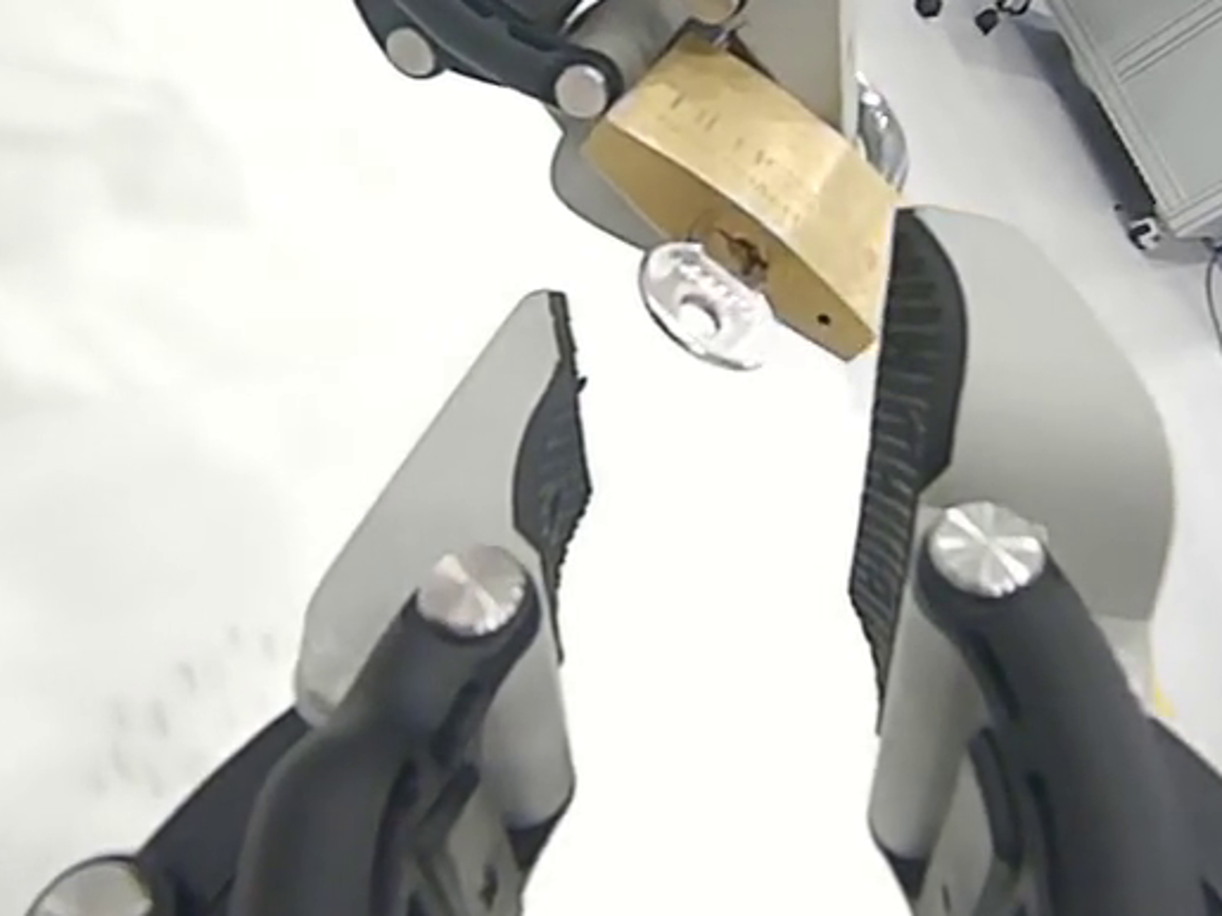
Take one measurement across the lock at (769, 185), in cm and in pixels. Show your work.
Actual span ≈ 2.5 cm
Opposite edges: (717, 261), (817, 116)
Apparent span = √((817 − 717)² + (261 − 116)²) = 176 px
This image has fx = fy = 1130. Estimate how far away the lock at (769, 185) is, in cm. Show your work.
Distance from the camera = focal length × actual span / apparent span = 1130 × 2.5 / 176 = 16.1 cm
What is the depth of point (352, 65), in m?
0.402
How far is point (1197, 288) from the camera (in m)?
3.153
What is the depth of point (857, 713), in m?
0.422
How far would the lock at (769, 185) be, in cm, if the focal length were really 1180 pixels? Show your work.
Distance from the camera = focal length × actual span / apparent span = 1180 × 2.5 / 176 = 16.8 cm
